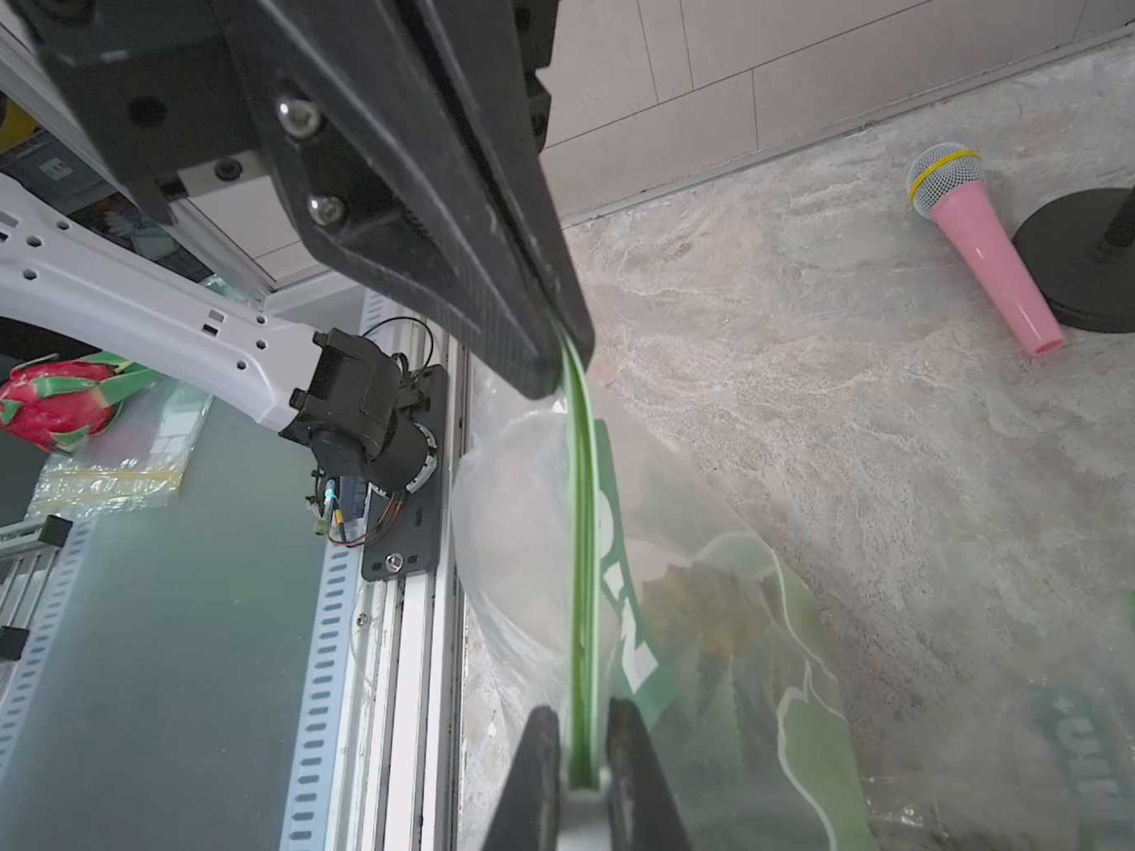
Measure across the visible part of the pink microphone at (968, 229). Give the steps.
Real size ≈ 16.6 cm
Endpoints: (930, 149), (1027, 352)
Apparent size = sqrt((1027 - 930)^2 + (352 - 149)^2) = 225 px
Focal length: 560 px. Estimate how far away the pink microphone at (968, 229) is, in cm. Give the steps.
Depth = focal length * real size / apparent size = 560 * 16.6 / 225 = 41.3 cm
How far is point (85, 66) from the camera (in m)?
0.10
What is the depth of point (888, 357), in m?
0.43
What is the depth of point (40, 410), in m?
0.67
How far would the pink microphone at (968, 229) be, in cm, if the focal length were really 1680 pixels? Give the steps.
Depth = focal length * real size / apparent size = 1680 * 16.6 / 225 = 123.9 cm
